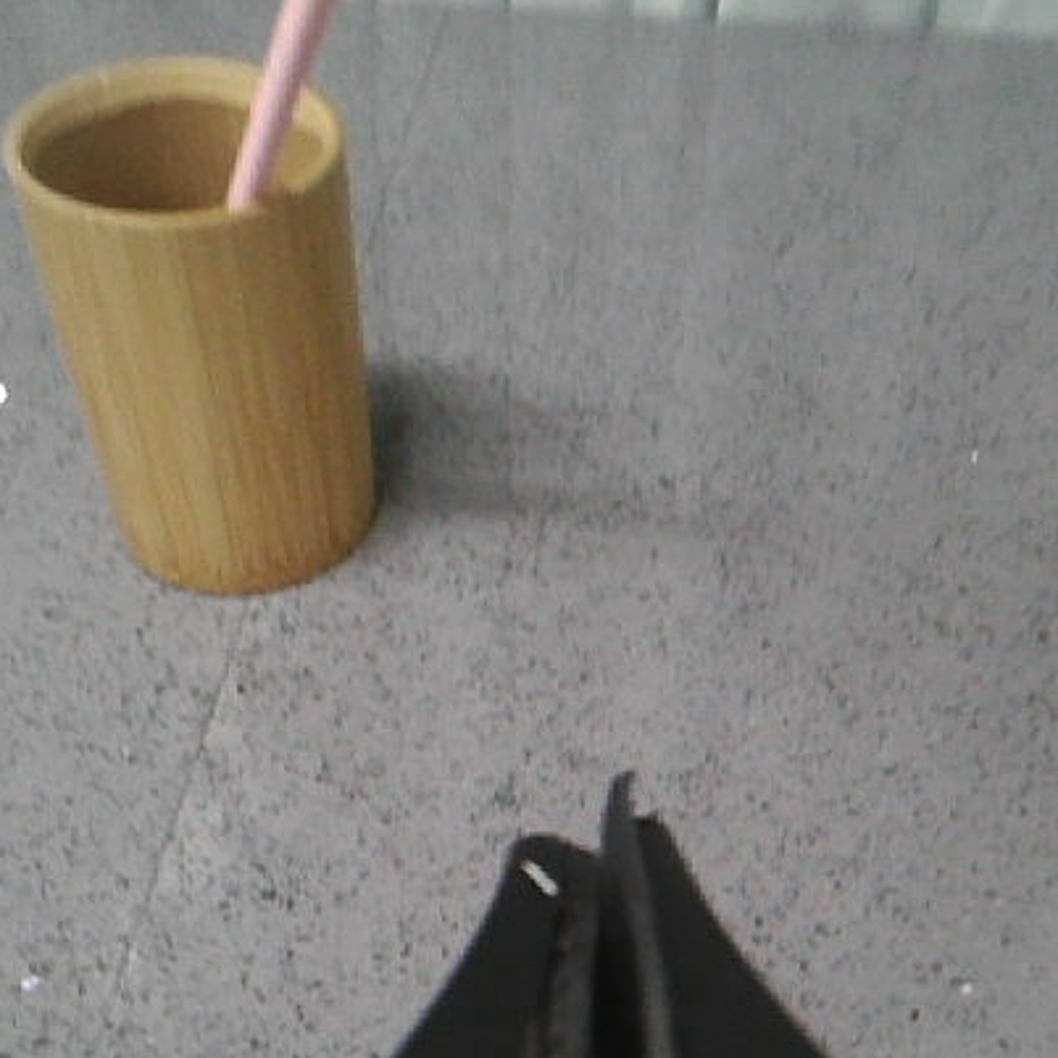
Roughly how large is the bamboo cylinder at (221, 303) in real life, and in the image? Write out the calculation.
Actual size ≈ 14.8 cm
Opposite edges: (148, 60), (304, 579)
Size in the image = √((304 − 148)² + (579 − 60)²) = 542 px
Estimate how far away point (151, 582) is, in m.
0.393
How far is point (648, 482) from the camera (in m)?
0.429
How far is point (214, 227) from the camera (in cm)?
29.7
